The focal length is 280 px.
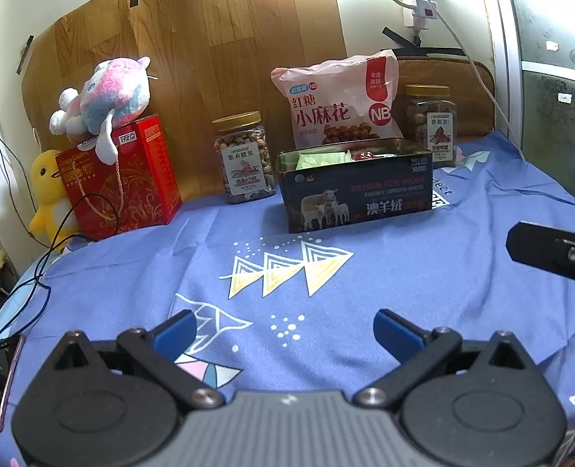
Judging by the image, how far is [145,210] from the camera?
462mm

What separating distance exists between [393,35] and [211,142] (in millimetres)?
449

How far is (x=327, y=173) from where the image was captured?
0.325m

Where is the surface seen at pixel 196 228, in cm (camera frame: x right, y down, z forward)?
(-14.0, -0.9, 42.1)

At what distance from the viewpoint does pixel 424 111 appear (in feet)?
1.455

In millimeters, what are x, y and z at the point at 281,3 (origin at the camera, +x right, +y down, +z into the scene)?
(-12, -442, 407)

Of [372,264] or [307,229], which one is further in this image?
[307,229]

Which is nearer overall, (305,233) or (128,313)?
(128,313)

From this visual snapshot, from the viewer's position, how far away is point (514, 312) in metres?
0.181

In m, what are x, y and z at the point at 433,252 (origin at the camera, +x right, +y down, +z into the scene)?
(0.157, 0.019, 0.274)

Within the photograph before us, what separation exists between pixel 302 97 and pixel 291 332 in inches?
15.95

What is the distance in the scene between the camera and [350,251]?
305mm

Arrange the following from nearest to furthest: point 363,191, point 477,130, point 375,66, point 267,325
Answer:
point 267,325 → point 363,191 → point 375,66 → point 477,130

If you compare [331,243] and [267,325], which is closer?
[267,325]

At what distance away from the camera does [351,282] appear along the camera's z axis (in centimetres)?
26.4

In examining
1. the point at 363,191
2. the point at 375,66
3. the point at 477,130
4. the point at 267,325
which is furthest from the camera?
the point at 477,130

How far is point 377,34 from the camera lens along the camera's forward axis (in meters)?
0.454

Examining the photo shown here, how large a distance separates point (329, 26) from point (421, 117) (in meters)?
0.255

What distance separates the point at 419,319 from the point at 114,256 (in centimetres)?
42.5

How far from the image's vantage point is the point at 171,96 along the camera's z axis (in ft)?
1.595

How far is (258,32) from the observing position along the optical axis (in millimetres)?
437

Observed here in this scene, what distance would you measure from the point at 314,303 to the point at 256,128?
13.42 inches

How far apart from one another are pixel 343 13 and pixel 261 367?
0.612 metres
